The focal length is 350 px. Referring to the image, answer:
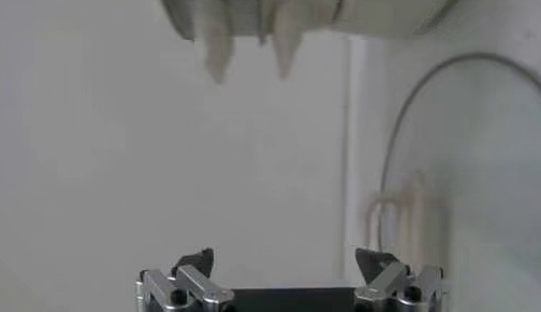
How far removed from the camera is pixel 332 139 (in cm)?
61.6

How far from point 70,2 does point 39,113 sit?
0.641 ft

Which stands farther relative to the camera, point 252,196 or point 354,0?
point 252,196

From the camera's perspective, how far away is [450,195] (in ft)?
0.901

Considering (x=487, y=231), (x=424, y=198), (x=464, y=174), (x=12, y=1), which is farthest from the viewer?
(x=12, y=1)

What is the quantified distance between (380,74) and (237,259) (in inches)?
15.05

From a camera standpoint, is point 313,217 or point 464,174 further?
point 313,217

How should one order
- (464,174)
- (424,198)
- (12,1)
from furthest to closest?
(12,1)
(424,198)
(464,174)

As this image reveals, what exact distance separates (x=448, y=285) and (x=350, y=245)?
30.2cm

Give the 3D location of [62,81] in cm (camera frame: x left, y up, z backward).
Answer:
(35.6, 12.7, -60.3)

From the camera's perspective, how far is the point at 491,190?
0.228 metres

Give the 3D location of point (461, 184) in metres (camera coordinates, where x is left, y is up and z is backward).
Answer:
(-0.142, -0.021, -0.262)

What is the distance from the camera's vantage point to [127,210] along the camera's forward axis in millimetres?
609

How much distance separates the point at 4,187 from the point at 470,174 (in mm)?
704

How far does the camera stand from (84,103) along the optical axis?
604 millimetres

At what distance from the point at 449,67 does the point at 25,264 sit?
71.0cm

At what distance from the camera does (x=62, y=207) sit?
1.988 feet

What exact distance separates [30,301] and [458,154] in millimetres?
713

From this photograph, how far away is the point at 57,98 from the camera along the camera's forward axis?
60.3cm

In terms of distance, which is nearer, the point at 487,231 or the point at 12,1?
the point at 487,231

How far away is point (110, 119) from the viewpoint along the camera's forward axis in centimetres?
60.6

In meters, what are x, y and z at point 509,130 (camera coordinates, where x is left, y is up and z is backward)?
(-0.145, 0.015, -0.214)

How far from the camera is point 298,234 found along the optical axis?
61.6 centimetres
